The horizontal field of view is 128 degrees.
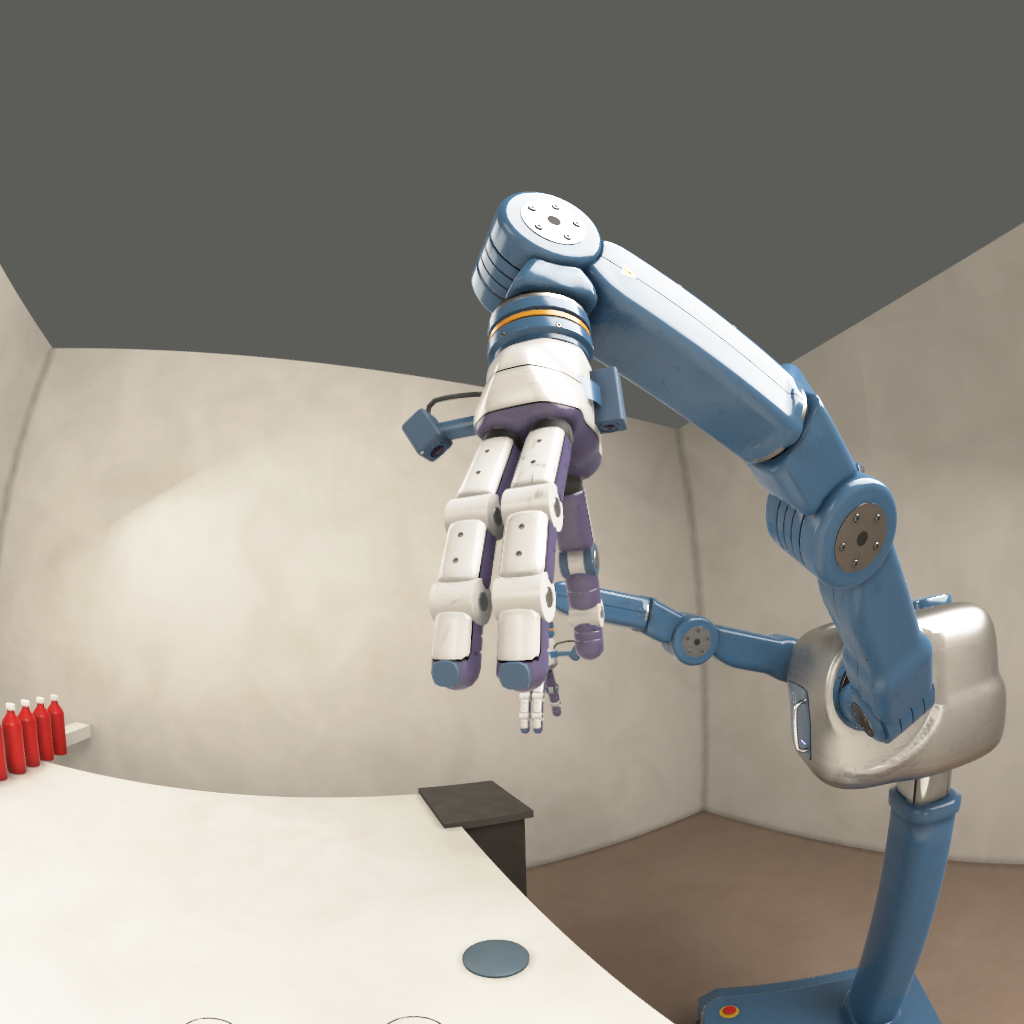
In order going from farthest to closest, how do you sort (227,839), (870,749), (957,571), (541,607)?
1. (957,571)
2. (227,839)
3. (870,749)
4. (541,607)

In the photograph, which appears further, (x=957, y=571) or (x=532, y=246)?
(x=957, y=571)

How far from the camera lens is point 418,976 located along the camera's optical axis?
16.60 inches

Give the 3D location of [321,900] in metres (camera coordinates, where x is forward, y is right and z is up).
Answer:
(0.606, -0.368, -0.751)

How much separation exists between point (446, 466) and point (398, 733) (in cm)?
130.1

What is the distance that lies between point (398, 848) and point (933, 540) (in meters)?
2.252

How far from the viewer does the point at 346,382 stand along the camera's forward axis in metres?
2.163

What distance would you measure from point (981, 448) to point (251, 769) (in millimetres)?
3360

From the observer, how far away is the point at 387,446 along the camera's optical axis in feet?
7.119

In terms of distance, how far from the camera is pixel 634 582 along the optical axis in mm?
2550

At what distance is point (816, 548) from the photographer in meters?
0.294

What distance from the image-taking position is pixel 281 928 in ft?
1.588

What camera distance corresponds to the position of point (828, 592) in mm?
366

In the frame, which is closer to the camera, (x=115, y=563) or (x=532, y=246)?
(x=532, y=246)

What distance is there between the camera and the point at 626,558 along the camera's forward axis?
101.12 inches

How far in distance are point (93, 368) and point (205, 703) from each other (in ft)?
5.858

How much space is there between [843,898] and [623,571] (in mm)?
2072

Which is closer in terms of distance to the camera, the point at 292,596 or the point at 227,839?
the point at 227,839

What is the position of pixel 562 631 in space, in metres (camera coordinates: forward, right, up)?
(2.290, 0.259, -0.613)

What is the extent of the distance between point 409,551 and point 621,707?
141.4 cm

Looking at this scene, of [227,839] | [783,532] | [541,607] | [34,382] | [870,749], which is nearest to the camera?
[541,607]

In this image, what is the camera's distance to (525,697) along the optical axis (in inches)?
28.97

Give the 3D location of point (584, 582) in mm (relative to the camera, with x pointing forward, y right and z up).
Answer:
(263, 42, -41)
